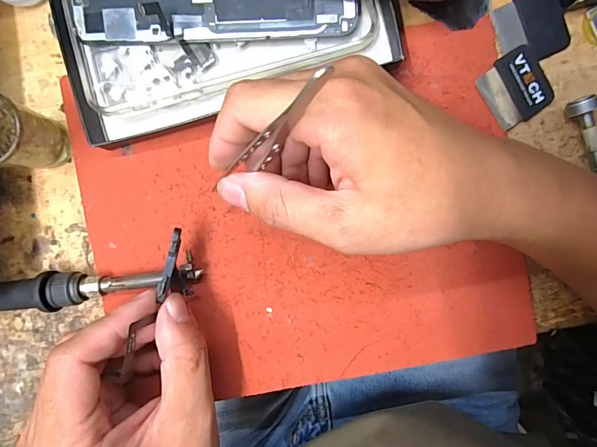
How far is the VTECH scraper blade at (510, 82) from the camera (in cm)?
24.2
